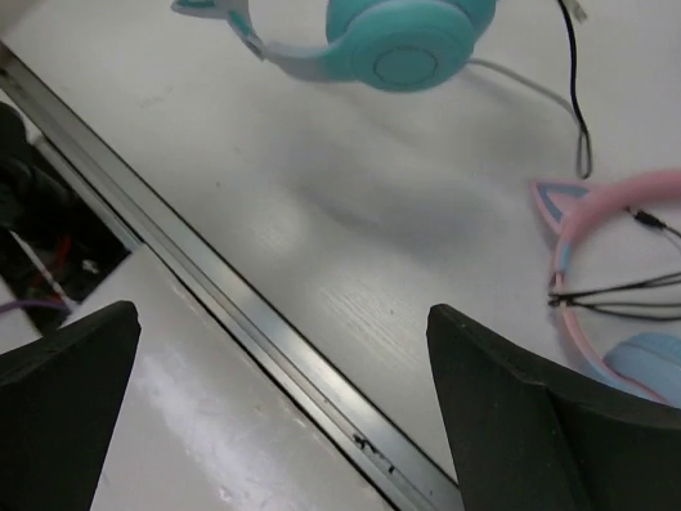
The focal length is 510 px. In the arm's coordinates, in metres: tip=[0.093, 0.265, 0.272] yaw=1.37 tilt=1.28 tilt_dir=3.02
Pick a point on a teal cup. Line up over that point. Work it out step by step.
Teal cup: pixel (411, 16)
Where the gripper would land: (383, 404)
Gap right in the image ≈ 0.048 m
Gap up in the image ≈ 0.157 m
Image right, in the arm's axes = (cos(yaw), sin(yaw)) = (cos(1.37), sin(1.37)) = (0.199, 0.980)
Image up, in the arm's axes = (-sin(yaw), cos(yaw)) = (-0.980, 0.199)
Move = gap right × image right + gap up × image up = 0.048 × (0.199, 0.980) + 0.157 × (-0.980, 0.199) = (-0.144, 0.078) m
New position = tip + move = (0.093, 0.265) + (-0.144, 0.078) = (-0.051, 0.343) m
Distance to move = √((-0.144)² + 0.078²) = 0.164 m
Lined up before the move (within 0.02 m)? 0.164 ≥ 0.02, so no
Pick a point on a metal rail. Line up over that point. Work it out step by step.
Metal rail: pixel (225, 294)
Where the gripper would land: (383, 404)
Gap right in the image ≈ -0.131 m
Gap up in the image ≈ 0.096 m
Image right, in the arm's axes = (cos(yaw), sin(yaw)) = (cos(1.37), sin(1.37)) = (0.199, 0.980)
Image up, in the arm's axes = (-sin(yaw), cos(yaw)) = (-0.980, 0.199)
Move = gap right × image right + gap up × image up = -0.131 × (0.199, 0.980) + 0.096 × (-0.980, 0.199) = (-0.120, -0.109) m
New position = tip + move = (0.093, 0.265) + (-0.120, -0.109) = (-0.027, 0.156) m
Distance to move = √((-0.120)² + (-0.109)²) = 0.162 m
Lined up before the move (within 0.02 m)? 0.162 ≥ 0.02, so no
